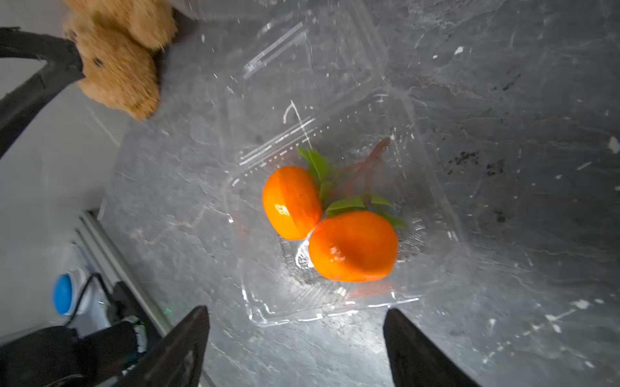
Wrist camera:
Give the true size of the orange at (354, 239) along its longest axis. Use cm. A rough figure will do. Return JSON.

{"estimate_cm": 6}

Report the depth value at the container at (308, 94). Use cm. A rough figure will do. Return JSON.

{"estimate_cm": 23}

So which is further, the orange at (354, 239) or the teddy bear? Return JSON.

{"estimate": "teddy bear"}

